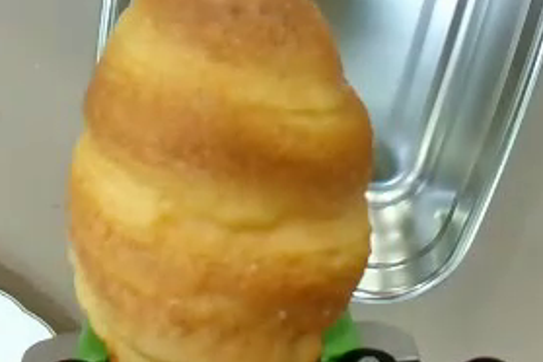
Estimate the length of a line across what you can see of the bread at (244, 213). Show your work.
True size ≈ 4.6 cm
Endpoints: (71, 213), (366, 213)
Size in the image = 366 - 71 = 295 px
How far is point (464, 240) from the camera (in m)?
0.21
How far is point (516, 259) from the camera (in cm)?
27.1
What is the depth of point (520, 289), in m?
0.28
